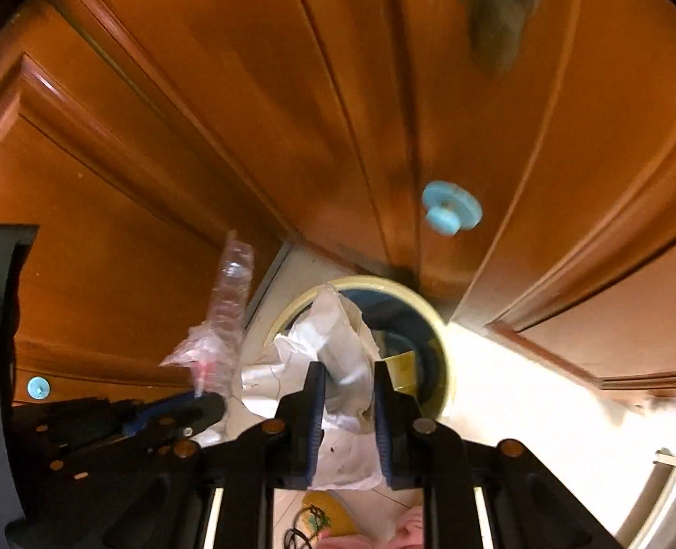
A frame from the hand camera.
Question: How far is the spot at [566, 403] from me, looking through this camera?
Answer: 14.7 in

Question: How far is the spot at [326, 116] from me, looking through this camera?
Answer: 5.9 in

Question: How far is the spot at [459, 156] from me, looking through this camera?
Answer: 4.9 in

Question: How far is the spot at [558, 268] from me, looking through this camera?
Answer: 6.4 in

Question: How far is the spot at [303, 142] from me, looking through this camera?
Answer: 7.6 in

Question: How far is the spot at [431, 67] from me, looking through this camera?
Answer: 3.3 in

